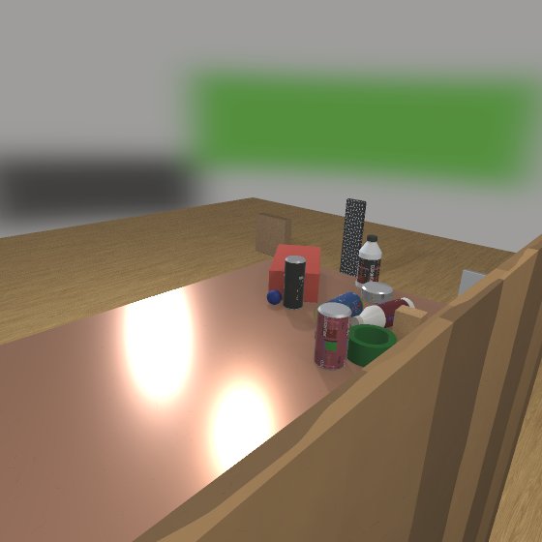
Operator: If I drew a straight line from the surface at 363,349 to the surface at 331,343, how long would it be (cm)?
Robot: 7.6 cm
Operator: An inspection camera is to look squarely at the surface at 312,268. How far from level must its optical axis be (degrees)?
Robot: 89 deg
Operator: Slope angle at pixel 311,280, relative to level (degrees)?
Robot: 90 deg
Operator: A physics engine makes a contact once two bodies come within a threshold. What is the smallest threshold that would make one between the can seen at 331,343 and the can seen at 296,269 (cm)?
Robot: 21.6 cm
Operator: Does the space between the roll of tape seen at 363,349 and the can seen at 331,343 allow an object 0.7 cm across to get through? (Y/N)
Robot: Y
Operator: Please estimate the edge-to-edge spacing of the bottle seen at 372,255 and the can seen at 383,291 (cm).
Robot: 2.1 cm
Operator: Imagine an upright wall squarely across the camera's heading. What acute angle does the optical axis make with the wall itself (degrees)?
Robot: 70 deg
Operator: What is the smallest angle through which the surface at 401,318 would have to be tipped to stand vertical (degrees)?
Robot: 0 deg
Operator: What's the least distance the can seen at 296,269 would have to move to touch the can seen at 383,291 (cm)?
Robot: 17.9 cm
